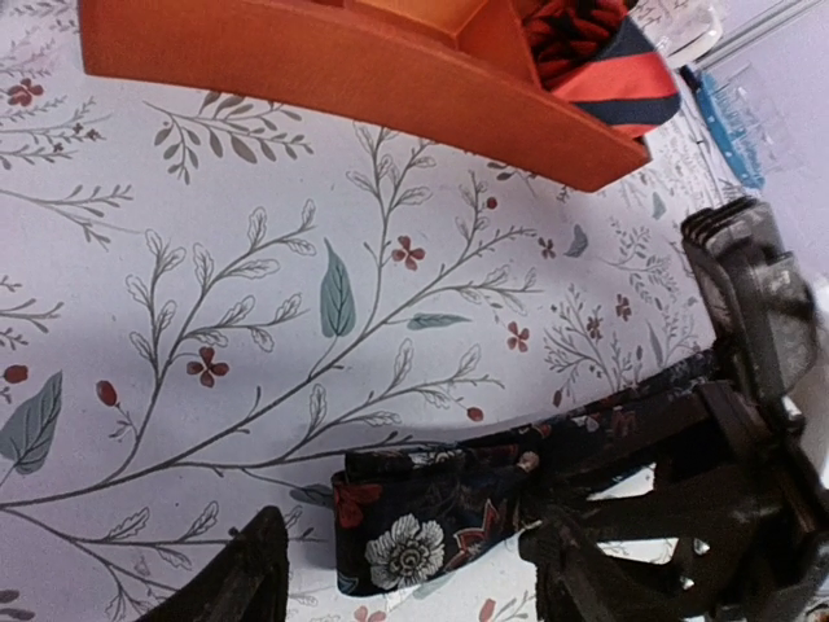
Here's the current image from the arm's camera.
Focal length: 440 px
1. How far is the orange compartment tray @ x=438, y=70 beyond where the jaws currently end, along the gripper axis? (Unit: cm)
11.0 cm
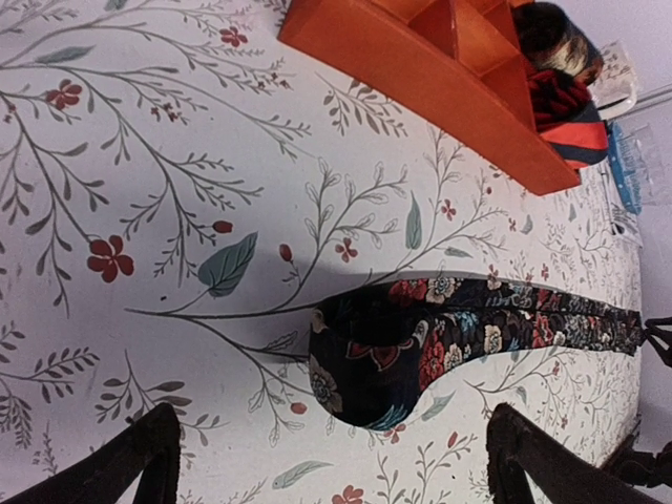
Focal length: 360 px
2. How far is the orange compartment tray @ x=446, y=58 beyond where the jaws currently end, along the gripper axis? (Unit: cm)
13.8 cm
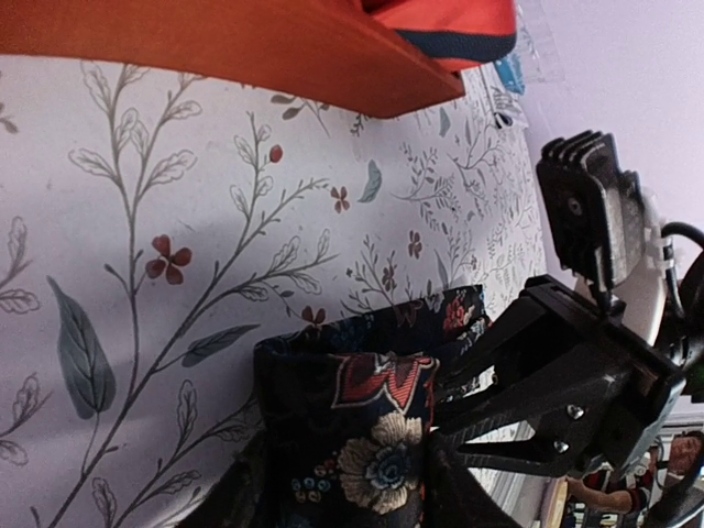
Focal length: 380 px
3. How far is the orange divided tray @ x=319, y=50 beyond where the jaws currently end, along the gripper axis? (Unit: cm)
6.1 cm
